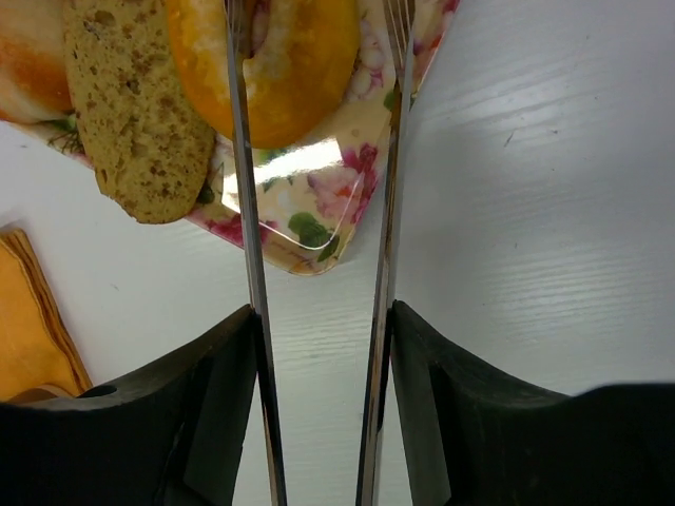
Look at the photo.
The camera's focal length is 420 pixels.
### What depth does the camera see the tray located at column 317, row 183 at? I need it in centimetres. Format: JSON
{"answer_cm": 21.2}

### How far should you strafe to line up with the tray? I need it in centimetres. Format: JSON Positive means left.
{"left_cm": 0.5}

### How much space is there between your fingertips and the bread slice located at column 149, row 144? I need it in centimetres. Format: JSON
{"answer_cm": 12.4}

